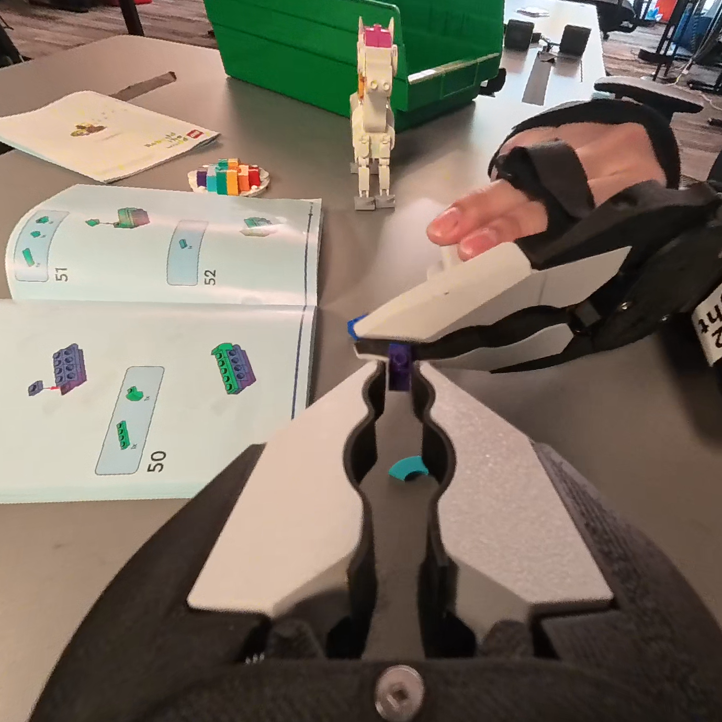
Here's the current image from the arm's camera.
The open numbered booklet at column 130, row 339 lies at roughly twenty-three centimetres from the camera.
The distance from the camera to point column 273, row 232 minus the distance to the purple brick at column 399, row 367 comes out to fourteen centimetres.
The image puts point column 295, row 526 at a depth of seven centimetres.
In this photo, of point column 483, row 387 and point column 276, row 60, the more distant one is point column 276, row 60.
Point column 634, row 463 lies at roughly nineteen centimetres from the camera.
For point column 151, row 553 versus point column 693, row 175, the deeper object is point column 693, row 175.
Measured in 3D, the distance from the purple brick at column 399, row 367 to the open numbered booklet at column 130, row 339 is fifteen centimetres.
